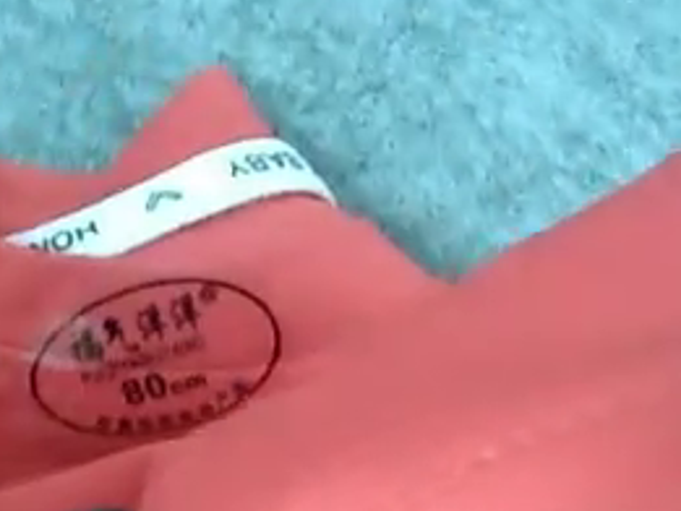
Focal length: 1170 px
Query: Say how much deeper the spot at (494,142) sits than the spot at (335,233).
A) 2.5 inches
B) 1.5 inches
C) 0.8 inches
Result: B) 1.5 inches
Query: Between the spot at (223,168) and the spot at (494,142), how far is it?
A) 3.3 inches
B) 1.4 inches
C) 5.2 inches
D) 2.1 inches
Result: D) 2.1 inches
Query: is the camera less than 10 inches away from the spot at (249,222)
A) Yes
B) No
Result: A) Yes
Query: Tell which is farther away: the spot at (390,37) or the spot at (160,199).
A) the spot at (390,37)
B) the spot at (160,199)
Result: A) the spot at (390,37)
